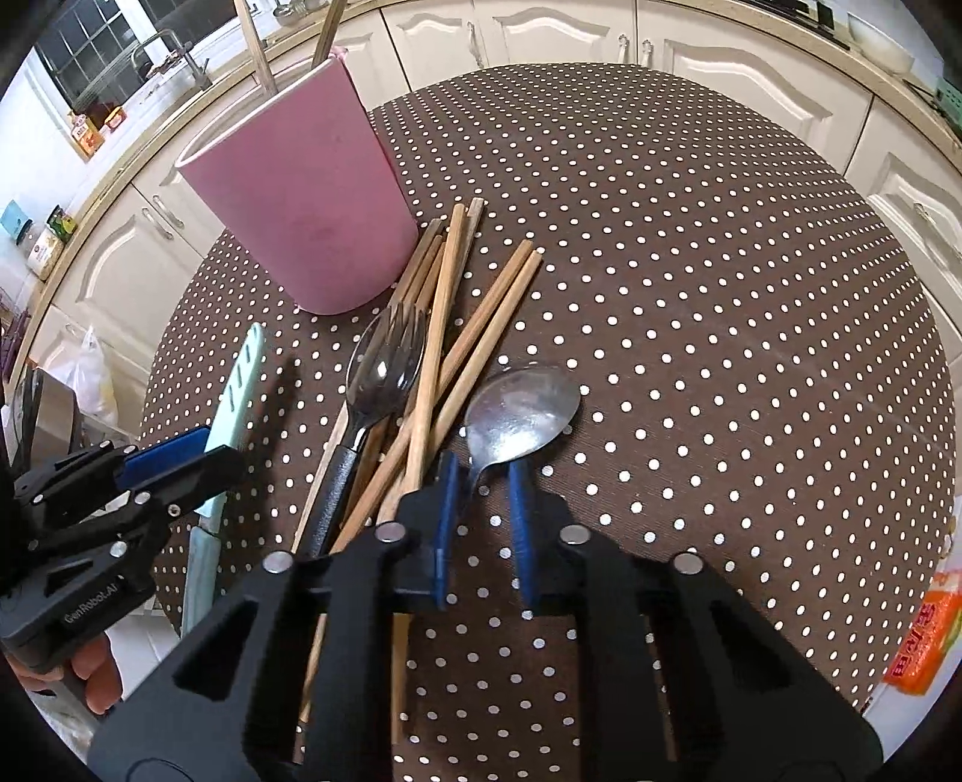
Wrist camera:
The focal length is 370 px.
<question>If you covered the half of the photo that doesn't show the pale blue knife near (228, 419), which half would stay visible, right or left?
A. left
B. right</question>
<answer>A.</answer>
<question>If the metal spoon near (522, 408) is dragged toward the pink cup near (295, 172), which side of the metal spoon near (522, 408) trails, left or right?
A. left
B. right</question>
<answer>B.</answer>
<question>The brown polka-dot cloth near (743, 326) would fall on which page of a book spread, left or right, if the image is printed as-is?
A. left
B. right</question>
<answer>B.</answer>
<question>Calling sorted(objects, key=lambda o: o.y) on pixel coordinates with y pointing down, which is last, the pink cup near (295, 172) or the metal spoon near (522, 408)?
A. the metal spoon
B. the pink cup</question>
<answer>A.</answer>
<question>If the pale blue knife near (228, 419) slides left in the image, does the sideways gap between it and the metal spoon near (522, 408) get smaller?
A. no
B. yes</question>
<answer>A.</answer>
<question>Is the right half of the image free of the pink cup near (295, 172)?
A. no
B. yes</question>
<answer>B.</answer>
